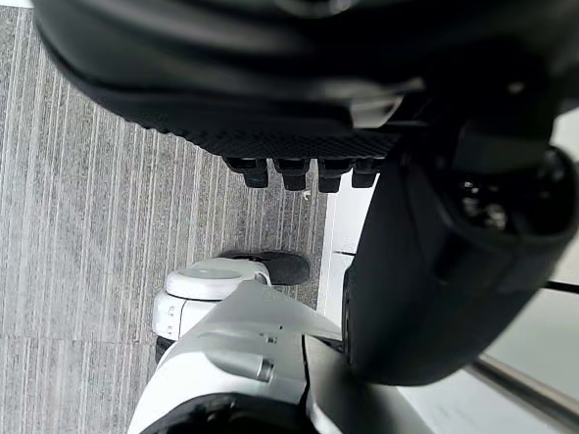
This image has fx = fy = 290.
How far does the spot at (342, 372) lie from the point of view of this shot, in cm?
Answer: 8.3 cm
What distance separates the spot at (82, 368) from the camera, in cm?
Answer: 60.2 cm
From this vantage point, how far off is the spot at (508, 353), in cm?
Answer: 15.7 cm
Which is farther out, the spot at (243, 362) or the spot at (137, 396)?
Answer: the spot at (137, 396)
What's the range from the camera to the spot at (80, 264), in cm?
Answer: 60.7 cm
